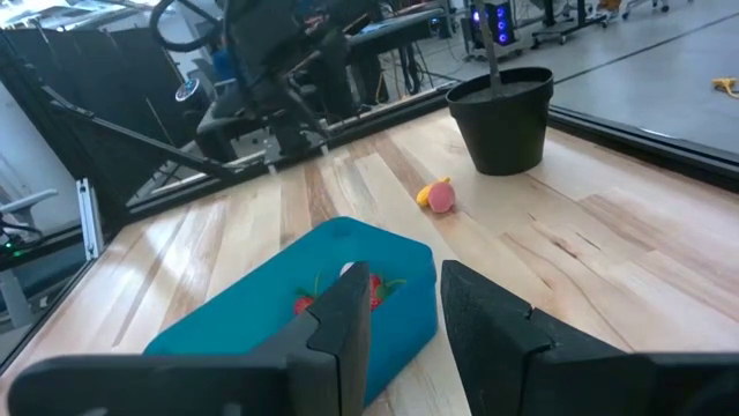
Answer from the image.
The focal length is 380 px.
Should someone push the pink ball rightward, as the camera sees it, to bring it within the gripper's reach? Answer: No.
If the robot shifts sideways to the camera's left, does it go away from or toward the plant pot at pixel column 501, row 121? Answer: Away from.
